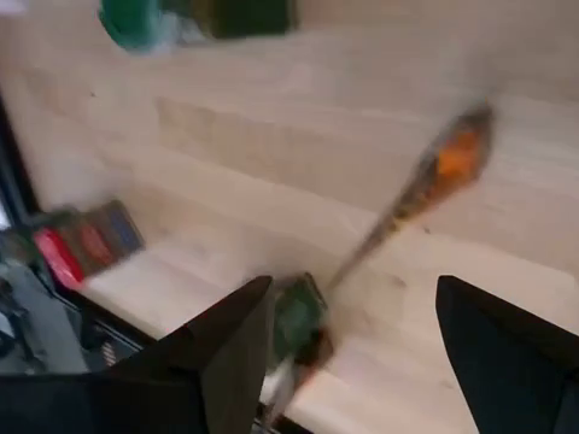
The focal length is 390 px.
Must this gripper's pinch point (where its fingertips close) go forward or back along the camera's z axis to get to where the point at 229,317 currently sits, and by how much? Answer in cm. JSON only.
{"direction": "back", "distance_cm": 3.1}

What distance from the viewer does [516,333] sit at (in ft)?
0.208

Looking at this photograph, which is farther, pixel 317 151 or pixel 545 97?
pixel 317 151

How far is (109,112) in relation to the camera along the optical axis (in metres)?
0.405

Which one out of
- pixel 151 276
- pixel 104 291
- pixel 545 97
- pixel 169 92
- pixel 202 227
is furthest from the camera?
pixel 104 291

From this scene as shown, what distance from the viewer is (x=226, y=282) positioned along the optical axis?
41.1 centimetres

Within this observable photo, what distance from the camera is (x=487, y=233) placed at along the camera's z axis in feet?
0.760

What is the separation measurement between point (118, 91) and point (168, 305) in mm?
259

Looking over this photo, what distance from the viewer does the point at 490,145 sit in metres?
0.211

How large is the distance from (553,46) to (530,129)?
4.1 centimetres

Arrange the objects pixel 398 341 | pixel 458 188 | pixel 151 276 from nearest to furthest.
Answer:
pixel 458 188 < pixel 398 341 < pixel 151 276

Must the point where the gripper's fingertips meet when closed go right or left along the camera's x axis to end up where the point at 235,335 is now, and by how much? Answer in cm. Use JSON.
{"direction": "left", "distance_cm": 3.0}

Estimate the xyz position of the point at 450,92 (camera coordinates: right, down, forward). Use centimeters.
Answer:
(9.1, -7.0, 21.2)

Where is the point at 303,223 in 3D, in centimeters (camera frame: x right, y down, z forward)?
(1.2, 0.5, 31.7)

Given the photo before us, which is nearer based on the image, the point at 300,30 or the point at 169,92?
the point at 300,30

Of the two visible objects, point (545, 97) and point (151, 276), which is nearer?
point (545, 97)

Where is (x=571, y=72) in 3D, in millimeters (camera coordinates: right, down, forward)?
(136, -70, 176)

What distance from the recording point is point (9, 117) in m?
0.526

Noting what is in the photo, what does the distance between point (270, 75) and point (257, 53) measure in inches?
0.69

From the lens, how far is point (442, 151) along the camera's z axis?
0.219m

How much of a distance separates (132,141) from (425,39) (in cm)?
30.1

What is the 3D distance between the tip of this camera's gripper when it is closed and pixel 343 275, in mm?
210

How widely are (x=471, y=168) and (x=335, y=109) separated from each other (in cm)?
9.5

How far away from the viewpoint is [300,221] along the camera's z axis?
0.318m

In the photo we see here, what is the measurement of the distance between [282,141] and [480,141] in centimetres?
14.1

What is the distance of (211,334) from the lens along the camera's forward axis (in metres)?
0.069

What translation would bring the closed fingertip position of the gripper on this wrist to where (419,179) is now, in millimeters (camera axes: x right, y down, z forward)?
(61, -44, 132)
